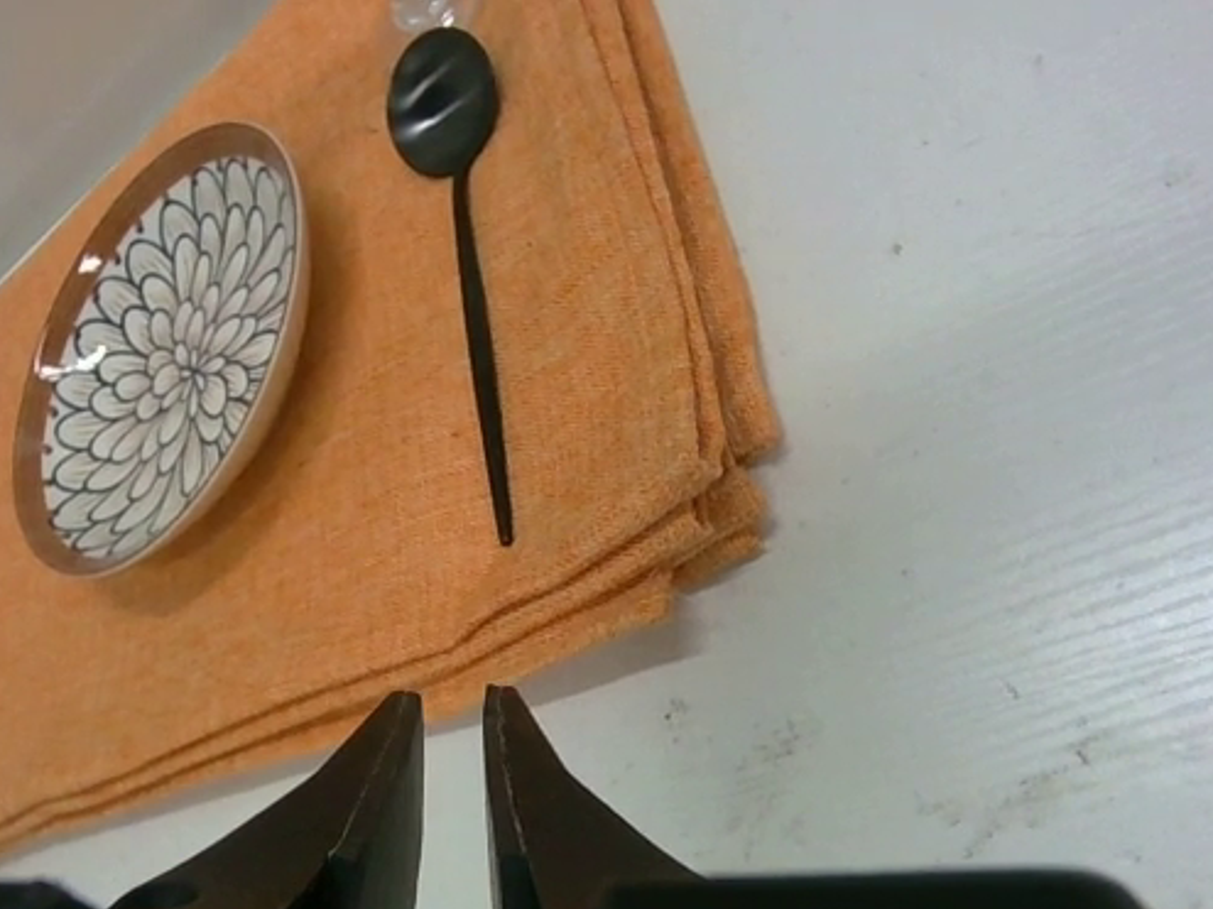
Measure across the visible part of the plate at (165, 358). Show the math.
True span: about 19.7 cm
Opposite edges: (93, 574), (243, 123)
Apparent span = sqrt((243 - 93)^2 + (574 - 123)^2) = 475 px
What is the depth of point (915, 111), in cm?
25.8
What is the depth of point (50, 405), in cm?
46.9
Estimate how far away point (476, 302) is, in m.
0.326
